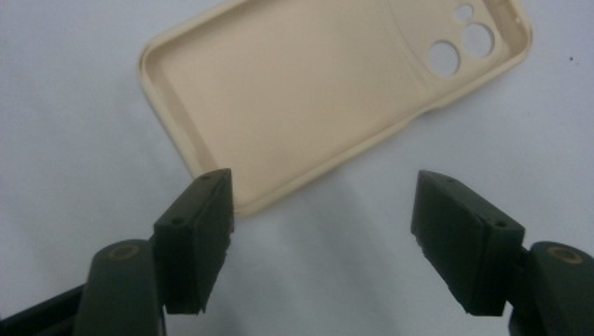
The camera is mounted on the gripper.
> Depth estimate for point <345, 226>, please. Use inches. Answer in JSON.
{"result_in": 5.6}
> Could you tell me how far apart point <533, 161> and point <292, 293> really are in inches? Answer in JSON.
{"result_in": 5.5}
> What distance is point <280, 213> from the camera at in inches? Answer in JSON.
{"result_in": 5.5}
